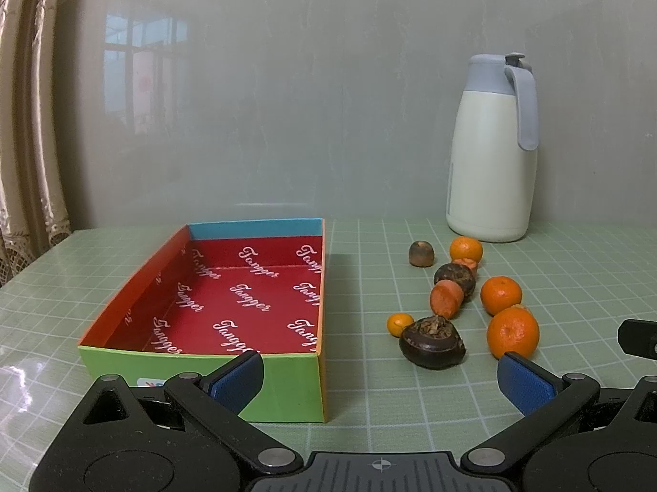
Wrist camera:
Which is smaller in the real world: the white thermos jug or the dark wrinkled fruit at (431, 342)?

dark wrinkled fruit

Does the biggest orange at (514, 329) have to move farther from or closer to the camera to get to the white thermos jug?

farther

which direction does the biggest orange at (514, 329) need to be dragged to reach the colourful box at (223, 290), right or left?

left

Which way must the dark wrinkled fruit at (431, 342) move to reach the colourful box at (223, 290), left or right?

left

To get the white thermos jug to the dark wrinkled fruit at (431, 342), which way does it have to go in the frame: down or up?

down

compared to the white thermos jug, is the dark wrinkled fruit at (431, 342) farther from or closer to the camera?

closer

